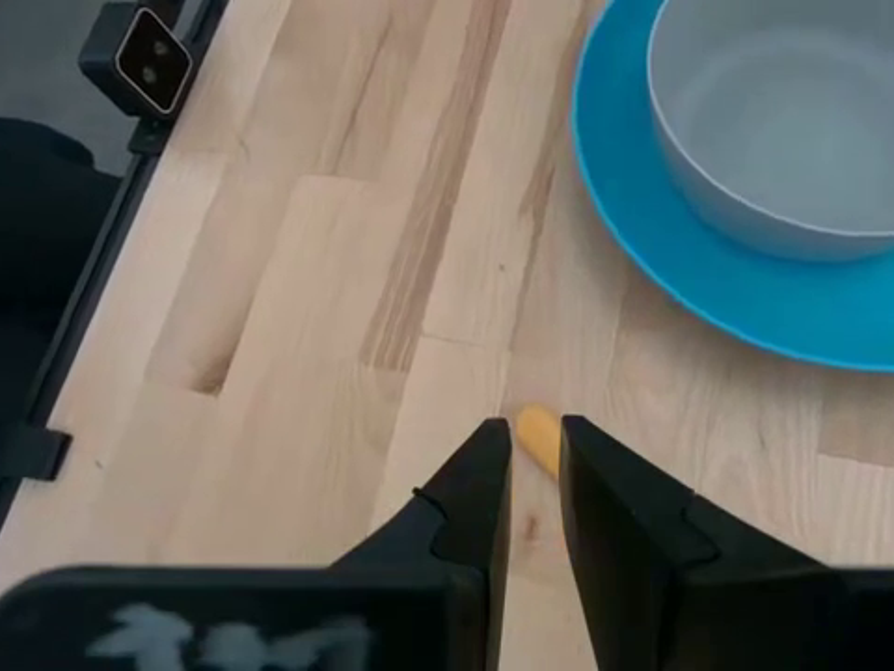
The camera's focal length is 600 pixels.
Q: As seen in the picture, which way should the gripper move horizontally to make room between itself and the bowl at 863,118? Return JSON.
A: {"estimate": "left"}
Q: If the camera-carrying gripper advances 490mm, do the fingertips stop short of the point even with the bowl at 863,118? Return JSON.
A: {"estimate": false}
